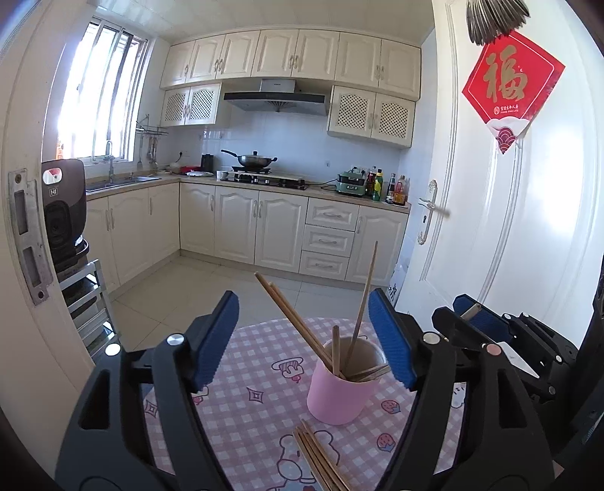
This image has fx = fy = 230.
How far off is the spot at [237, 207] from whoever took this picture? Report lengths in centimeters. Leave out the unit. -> 188.3
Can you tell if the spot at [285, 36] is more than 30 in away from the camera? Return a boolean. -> true
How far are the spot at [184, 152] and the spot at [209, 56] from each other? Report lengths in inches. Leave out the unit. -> 45.4
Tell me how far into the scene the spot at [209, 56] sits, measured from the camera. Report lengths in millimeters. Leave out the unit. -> 1652
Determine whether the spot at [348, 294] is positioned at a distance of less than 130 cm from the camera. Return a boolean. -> false
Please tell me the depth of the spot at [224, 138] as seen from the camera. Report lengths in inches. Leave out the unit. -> 88.6
